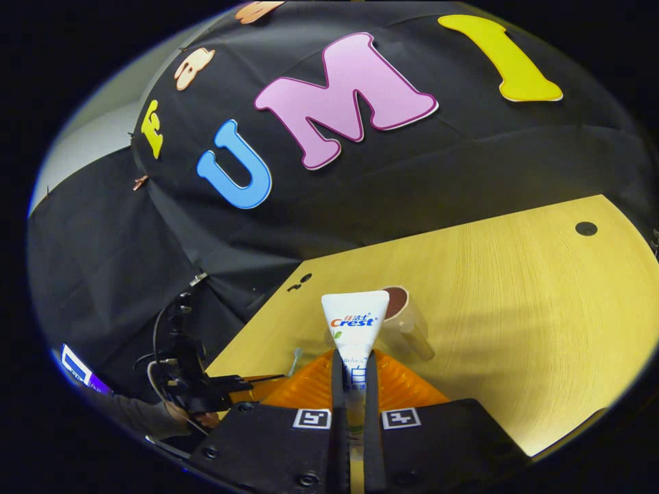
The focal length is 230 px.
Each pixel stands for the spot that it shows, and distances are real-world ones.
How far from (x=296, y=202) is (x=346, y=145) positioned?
0.259 metres

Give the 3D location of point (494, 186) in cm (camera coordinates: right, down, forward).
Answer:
(36.4, -16.0, 37.4)

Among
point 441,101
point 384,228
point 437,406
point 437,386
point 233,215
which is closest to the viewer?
point 437,406

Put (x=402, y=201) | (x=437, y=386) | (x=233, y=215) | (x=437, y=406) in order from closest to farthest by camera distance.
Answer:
(x=437, y=406) → (x=437, y=386) → (x=402, y=201) → (x=233, y=215)

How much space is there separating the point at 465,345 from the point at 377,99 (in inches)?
20.27

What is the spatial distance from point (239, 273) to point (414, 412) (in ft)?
3.448

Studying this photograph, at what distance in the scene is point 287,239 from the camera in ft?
2.638

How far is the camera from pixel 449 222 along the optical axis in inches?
19.86

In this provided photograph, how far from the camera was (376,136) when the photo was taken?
0.413 metres

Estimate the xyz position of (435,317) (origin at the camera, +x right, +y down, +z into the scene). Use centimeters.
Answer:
(16.8, 12.8, 30.8)

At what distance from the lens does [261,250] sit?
92.4 cm

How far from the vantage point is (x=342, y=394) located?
83 mm

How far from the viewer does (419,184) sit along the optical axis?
0.463 meters

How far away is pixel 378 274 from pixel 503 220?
349 mm

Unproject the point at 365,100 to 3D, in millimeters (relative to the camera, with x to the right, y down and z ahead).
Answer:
(64, -344, 356)

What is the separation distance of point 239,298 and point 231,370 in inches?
23.35

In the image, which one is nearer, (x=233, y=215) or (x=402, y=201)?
(x=402, y=201)

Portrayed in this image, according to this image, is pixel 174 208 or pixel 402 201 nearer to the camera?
pixel 402 201

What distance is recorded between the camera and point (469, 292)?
30.5cm

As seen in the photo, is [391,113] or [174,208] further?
[174,208]

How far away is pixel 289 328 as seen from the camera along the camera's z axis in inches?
21.36

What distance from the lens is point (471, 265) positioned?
35.4 centimetres

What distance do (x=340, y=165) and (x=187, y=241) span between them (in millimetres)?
887
